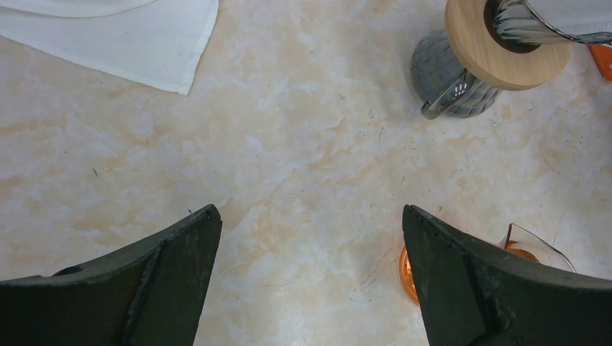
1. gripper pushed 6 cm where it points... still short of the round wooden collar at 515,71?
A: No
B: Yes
B: Yes
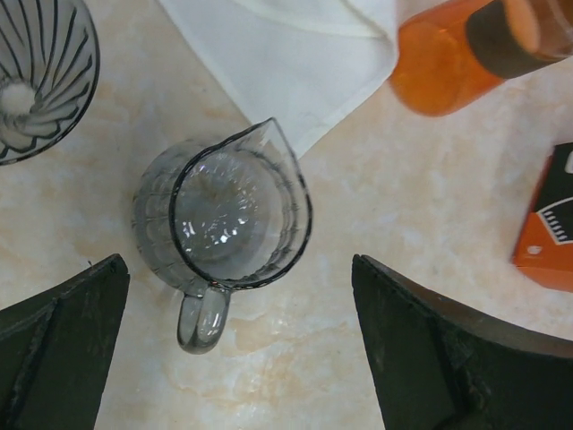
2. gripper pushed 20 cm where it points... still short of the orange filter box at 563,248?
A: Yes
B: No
B: No
